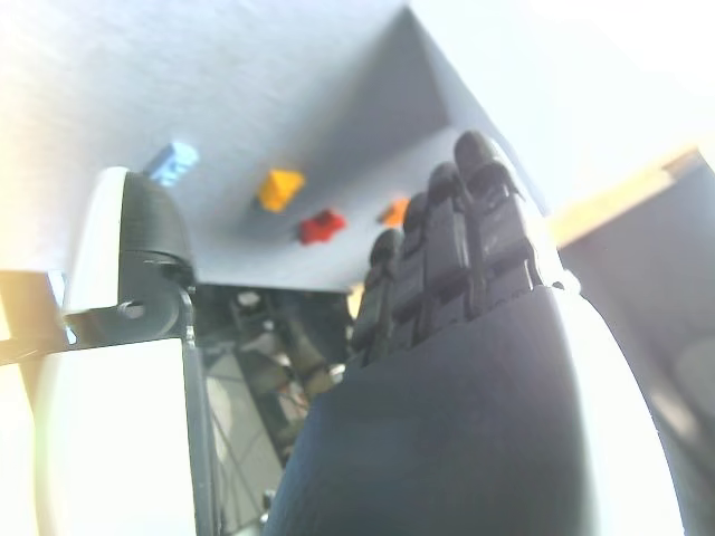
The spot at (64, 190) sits 24 centimeters from the camera.
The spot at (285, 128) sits 29 centimeters from the camera.
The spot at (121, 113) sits 21 centimeters from the camera.
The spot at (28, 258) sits 28 centimeters from the camera.
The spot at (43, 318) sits 47 centimeters from the camera.
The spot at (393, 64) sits 28 centimeters from the camera.
